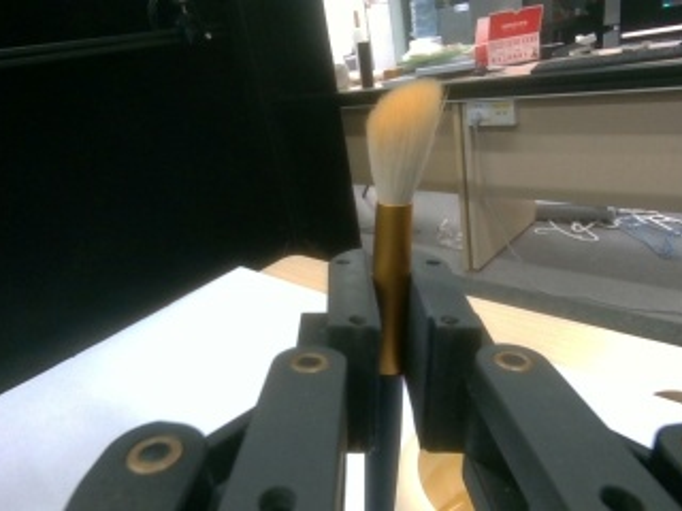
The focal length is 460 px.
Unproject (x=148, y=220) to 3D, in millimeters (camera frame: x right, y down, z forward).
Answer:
(-549, -100, 1317)

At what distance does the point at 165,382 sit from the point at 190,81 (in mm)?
1118

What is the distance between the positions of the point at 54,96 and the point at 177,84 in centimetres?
32.6

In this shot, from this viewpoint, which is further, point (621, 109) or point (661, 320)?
point (661, 320)

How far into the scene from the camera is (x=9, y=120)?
1.05 m

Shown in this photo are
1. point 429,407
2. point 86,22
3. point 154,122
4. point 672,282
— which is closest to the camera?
point 429,407

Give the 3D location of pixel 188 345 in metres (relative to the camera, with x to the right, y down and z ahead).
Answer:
(-0.167, 0.099, 0.507)

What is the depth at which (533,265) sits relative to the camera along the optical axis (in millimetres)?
1858

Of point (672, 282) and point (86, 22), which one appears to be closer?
point (86, 22)

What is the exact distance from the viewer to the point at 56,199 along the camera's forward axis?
114.1 centimetres

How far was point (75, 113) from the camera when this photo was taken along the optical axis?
114.7 centimetres

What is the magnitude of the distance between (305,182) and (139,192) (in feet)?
1.70

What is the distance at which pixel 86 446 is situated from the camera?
39.4 centimetres

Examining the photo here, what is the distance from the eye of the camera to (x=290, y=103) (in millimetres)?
1438

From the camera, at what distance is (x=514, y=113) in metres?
1.51

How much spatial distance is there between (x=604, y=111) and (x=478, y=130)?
395 millimetres

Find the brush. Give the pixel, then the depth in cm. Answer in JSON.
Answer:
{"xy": [395, 282], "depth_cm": 9.3}

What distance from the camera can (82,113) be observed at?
3.798 ft
